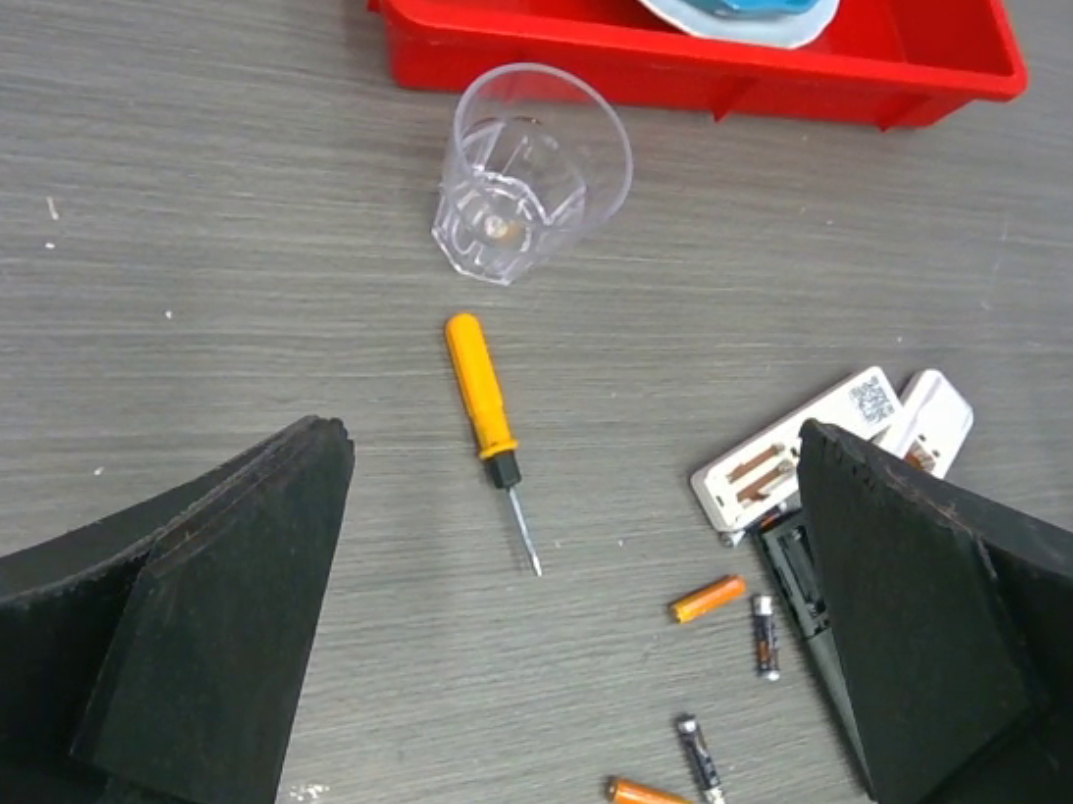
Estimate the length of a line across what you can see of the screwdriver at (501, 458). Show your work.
Actual span ≈ 13.1 cm
Endpoints: (457, 314), (536, 573)
Apparent span = √((536 - 457)² + (573 - 314)²) = 271 px
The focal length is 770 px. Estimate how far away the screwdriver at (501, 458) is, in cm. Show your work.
Depth = focal length · actual span / apparent span = 770 · 13.1 / 271 = 37.2 cm
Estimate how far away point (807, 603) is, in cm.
41.6
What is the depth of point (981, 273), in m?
0.56
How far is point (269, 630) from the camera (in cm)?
11.3
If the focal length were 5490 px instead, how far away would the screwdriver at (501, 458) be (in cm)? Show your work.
Depth = focal length · actual span / apparent span = 5490 · 13.1 / 271 = 265.4 cm
